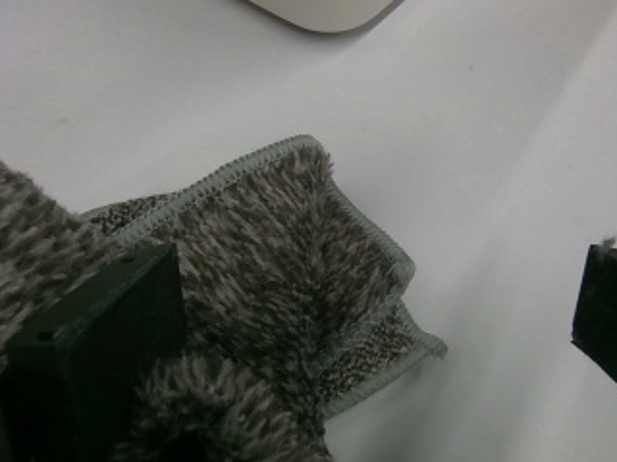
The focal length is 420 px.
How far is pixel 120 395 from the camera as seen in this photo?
73 mm

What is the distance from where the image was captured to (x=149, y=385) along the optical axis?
79mm

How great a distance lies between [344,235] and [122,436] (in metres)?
0.095

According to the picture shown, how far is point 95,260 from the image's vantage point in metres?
0.098

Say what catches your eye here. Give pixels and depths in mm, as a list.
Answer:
- cloth (290,260): 131 mm

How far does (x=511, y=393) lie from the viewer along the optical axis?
0.432 feet

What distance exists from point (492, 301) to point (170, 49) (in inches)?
7.10

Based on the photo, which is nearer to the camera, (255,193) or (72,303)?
(72,303)

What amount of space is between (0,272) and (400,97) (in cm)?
15.8

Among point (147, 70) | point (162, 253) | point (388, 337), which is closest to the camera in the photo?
point (162, 253)

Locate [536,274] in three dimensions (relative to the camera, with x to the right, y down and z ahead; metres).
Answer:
(0.085, 0.016, 0.149)

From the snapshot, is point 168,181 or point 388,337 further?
point 168,181

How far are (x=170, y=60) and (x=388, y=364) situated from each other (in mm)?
165

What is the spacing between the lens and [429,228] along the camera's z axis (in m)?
0.159

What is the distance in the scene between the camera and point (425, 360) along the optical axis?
0.137m

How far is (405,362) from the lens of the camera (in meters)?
0.131

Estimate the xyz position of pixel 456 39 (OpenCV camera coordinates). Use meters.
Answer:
(0.074, -0.096, 0.204)

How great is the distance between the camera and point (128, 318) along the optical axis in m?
0.075
